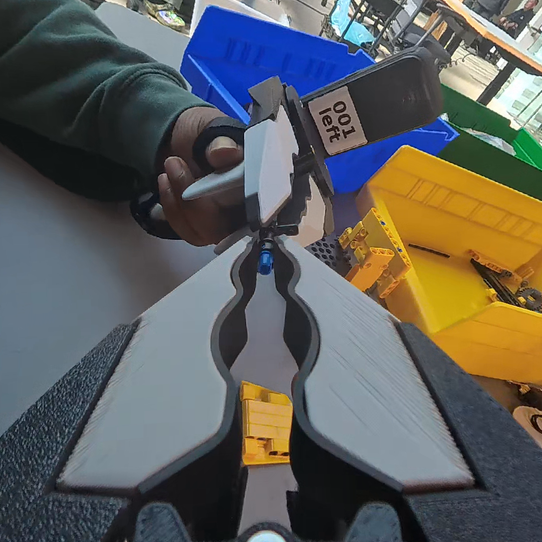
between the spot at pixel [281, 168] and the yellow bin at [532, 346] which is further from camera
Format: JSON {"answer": "yellow bin at [532, 346]"}
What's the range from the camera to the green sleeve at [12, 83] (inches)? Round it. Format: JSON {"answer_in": 13}
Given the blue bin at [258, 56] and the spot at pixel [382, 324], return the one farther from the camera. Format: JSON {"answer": "blue bin at [258, 56]"}
